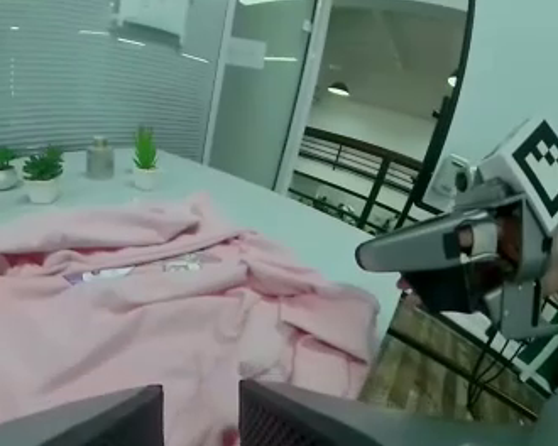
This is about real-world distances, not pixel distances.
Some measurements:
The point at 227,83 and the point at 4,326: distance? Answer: 194.9 cm
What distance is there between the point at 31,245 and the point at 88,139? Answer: 87.5 cm
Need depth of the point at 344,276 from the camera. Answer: 39.4 cm
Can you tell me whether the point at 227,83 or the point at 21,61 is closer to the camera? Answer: the point at 21,61
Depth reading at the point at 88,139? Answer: 80.0 cm
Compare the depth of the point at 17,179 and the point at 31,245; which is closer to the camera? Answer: the point at 31,245
